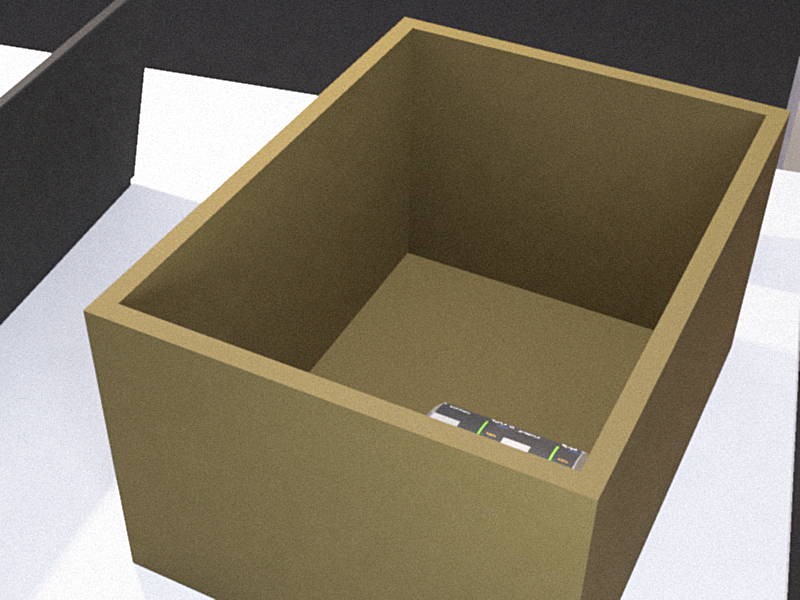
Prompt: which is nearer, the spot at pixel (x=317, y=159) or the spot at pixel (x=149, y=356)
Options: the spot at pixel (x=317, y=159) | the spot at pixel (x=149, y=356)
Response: the spot at pixel (x=149, y=356)

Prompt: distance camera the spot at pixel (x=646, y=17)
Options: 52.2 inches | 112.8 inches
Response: 112.8 inches

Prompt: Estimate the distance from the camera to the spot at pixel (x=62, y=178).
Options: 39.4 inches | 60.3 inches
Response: 39.4 inches

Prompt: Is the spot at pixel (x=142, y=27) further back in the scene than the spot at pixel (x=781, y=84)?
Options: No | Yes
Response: No

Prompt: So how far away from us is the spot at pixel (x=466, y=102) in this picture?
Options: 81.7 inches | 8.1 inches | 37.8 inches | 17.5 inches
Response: 37.8 inches

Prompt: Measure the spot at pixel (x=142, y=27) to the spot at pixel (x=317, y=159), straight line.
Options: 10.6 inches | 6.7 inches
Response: 10.6 inches

